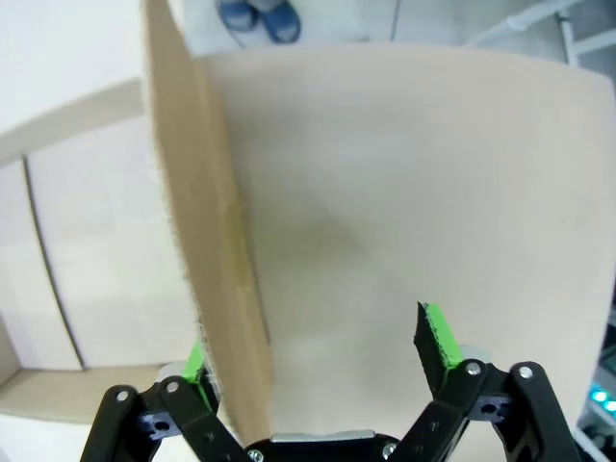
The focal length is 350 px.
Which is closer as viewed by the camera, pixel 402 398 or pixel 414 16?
pixel 402 398

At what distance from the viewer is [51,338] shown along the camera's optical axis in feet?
1.042

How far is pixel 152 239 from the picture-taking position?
0.304 m

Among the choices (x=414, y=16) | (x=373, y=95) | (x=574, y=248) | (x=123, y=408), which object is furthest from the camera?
(x=414, y=16)

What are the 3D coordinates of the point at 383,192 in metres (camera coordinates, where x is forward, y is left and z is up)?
(0.311, -0.068, 0.042)

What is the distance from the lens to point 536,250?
13.06 inches

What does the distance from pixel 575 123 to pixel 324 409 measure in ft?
1.425

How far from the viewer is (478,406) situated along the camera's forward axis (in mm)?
89

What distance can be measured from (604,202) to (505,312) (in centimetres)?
19.9

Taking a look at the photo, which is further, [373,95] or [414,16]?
[414,16]

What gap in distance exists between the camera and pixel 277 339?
1.098 ft

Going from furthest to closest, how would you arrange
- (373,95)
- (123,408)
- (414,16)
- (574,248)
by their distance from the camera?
(414,16), (574,248), (373,95), (123,408)

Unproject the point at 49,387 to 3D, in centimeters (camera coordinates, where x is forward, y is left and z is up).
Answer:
(29.1, 28.9, -16.6)

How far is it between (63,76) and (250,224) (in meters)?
0.200

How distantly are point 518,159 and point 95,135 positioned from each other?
0.420 meters

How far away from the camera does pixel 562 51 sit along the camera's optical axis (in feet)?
3.582

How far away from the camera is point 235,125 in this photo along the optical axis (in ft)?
0.959

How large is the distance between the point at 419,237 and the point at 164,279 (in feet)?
0.802

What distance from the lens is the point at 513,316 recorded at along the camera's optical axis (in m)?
0.346

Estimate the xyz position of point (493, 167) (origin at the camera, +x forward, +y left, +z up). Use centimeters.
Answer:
(31.2, -18.4, 7.0)

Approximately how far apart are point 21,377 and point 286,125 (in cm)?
43.7

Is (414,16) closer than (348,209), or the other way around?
(348,209)

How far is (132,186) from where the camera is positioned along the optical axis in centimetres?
29.4
